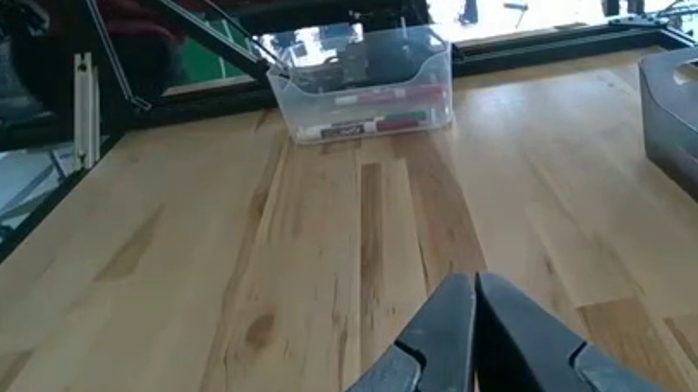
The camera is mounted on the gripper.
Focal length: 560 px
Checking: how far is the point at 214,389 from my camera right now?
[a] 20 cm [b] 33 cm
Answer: b
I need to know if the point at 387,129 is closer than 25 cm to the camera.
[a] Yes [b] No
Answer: b
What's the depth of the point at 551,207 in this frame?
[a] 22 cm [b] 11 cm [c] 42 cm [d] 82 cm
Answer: c
